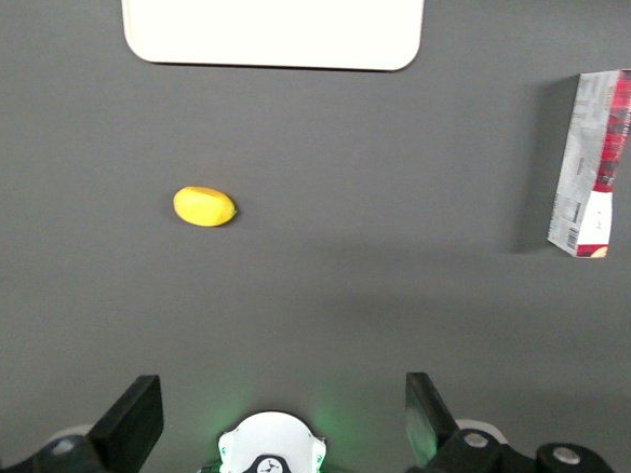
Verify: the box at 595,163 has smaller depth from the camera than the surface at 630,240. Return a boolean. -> True
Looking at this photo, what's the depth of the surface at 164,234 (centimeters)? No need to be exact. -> 63cm
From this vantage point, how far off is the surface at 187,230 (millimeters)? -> 626mm
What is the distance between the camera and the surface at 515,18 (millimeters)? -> 547mm
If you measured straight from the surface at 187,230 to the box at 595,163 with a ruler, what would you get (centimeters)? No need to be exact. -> 57cm
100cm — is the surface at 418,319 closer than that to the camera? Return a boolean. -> True
